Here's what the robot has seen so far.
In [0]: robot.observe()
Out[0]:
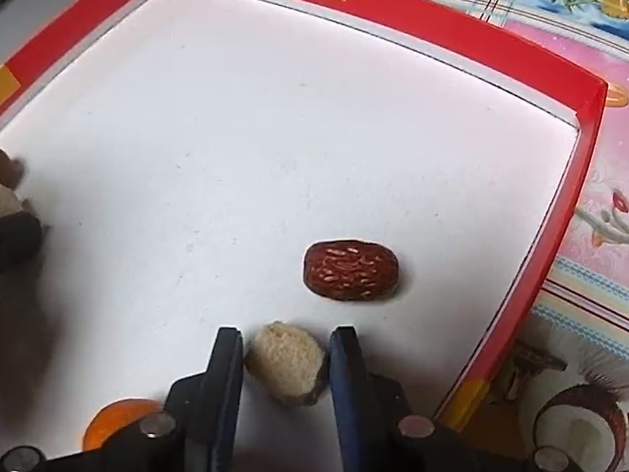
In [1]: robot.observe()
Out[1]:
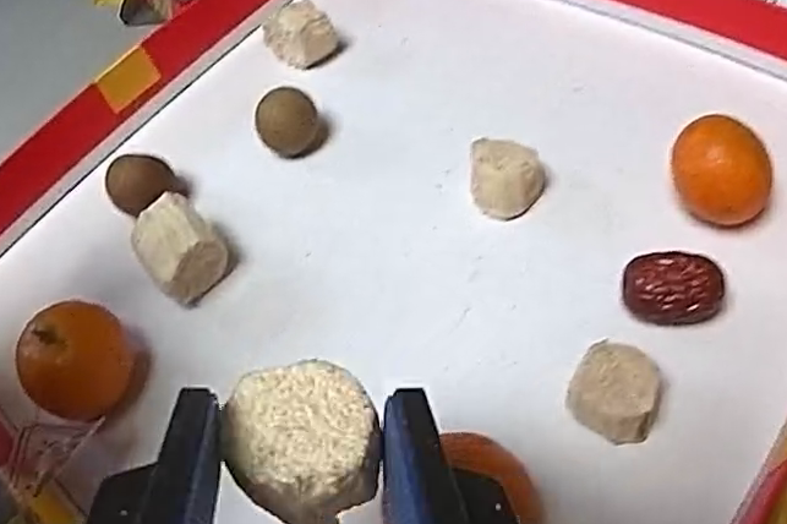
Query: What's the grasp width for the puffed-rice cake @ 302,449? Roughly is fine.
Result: 3 centimeters
